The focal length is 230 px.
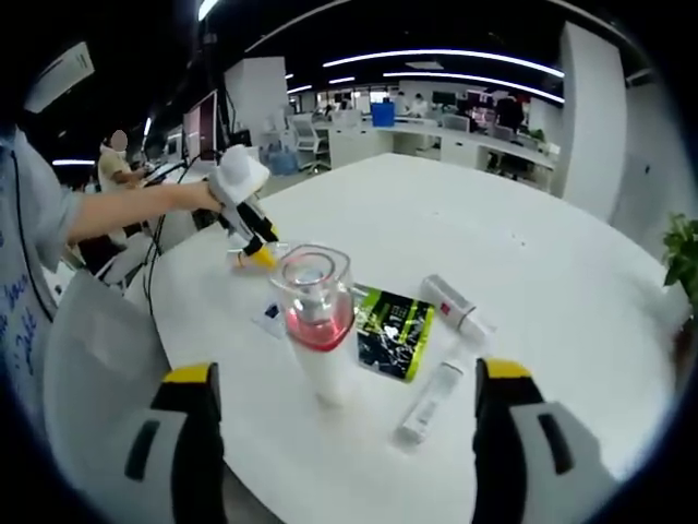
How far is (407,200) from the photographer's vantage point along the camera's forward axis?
57.9 centimetres

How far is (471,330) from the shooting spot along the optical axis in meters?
0.239

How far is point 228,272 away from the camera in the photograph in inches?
15.26

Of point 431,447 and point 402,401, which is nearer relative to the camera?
point 431,447

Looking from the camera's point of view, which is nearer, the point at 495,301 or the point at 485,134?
the point at 495,301

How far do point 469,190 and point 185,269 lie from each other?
81.3 centimetres

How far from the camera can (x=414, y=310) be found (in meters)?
0.290

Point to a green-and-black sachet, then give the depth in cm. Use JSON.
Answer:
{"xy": [393, 328], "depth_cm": 27.0}

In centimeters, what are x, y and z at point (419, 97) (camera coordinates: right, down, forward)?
(180.4, -407.7, 447.7)

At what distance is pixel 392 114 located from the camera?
2.415 meters

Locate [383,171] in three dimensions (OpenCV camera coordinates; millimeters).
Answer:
(134, -330, 805)

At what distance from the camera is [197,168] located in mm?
622

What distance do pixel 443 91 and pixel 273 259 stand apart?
6111 millimetres

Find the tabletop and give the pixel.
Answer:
[545, 273]

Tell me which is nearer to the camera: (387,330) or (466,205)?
(387,330)

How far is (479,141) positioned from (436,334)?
7.910ft

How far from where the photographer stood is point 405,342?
25.3 centimetres

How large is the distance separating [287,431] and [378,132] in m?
2.814

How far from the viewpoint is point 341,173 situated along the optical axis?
821 millimetres
